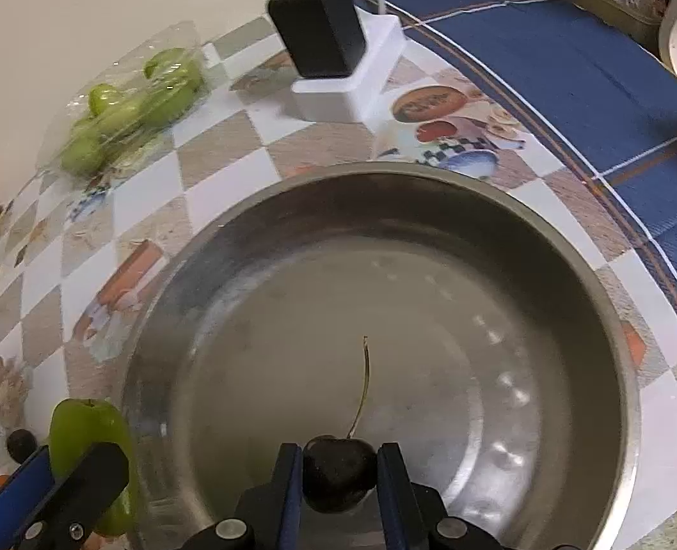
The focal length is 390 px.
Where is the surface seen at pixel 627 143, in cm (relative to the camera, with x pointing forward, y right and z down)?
(19.4, 18.3, -9.6)

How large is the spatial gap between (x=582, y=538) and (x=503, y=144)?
207 mm

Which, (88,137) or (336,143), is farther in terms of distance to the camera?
(88,137)

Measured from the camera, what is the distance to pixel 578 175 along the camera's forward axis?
191mm

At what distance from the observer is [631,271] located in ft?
0.519

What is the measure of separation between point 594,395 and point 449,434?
6.4cm

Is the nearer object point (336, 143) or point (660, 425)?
point (660, 425)

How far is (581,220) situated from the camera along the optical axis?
0.178 m

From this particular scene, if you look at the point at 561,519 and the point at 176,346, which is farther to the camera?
the point at 176,346

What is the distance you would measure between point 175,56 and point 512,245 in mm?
366

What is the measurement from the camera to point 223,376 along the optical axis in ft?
0.618

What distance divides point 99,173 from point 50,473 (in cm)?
30.4

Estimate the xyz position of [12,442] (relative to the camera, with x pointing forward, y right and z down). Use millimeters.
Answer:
(192, -240, 106)

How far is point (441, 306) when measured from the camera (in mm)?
176

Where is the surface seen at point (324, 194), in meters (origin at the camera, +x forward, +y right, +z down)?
(0.195, -0.007, -0.041)

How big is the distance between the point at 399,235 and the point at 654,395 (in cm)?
14.7

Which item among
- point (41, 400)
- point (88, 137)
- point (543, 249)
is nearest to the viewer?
point (543, 249)

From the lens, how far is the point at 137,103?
0.926 ft

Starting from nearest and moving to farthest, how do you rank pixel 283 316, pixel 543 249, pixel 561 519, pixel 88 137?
1. pixel 561 519
2. pixel 543 249
3. pixel 283 316
4. pixel 88 137

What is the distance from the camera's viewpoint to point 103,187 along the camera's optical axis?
1.008 ft

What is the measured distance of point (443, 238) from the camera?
0.605 ft

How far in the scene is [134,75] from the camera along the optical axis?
0.349m

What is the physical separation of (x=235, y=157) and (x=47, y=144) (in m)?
0.233
